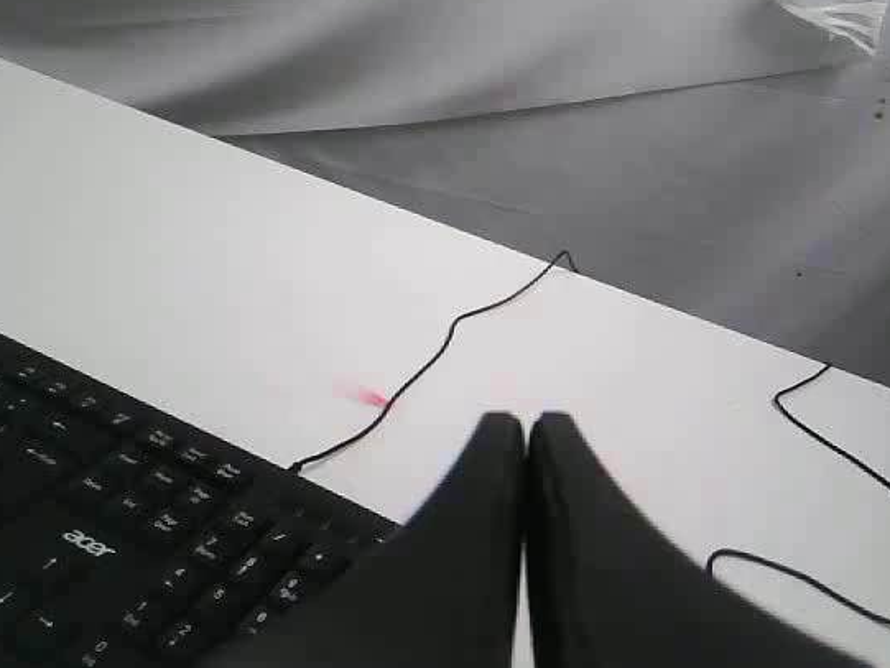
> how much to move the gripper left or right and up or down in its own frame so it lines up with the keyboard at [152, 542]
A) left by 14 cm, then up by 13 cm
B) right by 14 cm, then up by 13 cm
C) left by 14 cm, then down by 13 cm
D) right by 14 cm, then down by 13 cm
C)
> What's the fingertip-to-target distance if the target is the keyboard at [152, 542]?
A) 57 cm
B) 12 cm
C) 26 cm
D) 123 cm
C)
